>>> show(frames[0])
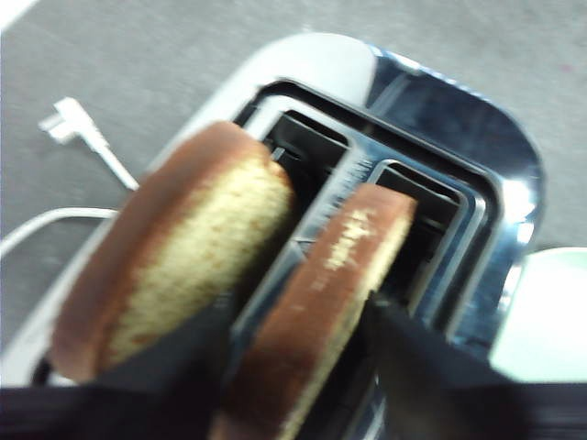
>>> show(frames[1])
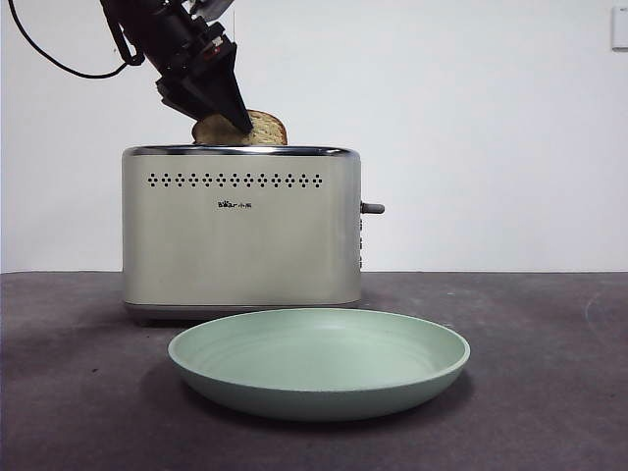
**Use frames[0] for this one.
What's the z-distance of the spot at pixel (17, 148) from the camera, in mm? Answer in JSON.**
{"value_mm": 414}

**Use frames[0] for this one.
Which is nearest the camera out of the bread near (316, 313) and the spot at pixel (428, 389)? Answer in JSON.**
{"value": "spot at pixel (428, 389)"}

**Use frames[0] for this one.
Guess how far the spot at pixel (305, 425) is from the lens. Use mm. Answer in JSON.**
{"value_mm": 151}

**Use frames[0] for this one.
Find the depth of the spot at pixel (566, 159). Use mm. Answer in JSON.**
{"value_mm": 391}

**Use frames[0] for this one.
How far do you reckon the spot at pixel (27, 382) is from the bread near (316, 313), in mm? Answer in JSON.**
{"value_mm": 122}

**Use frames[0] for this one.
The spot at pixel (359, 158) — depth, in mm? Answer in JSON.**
{"value_mm": 190}

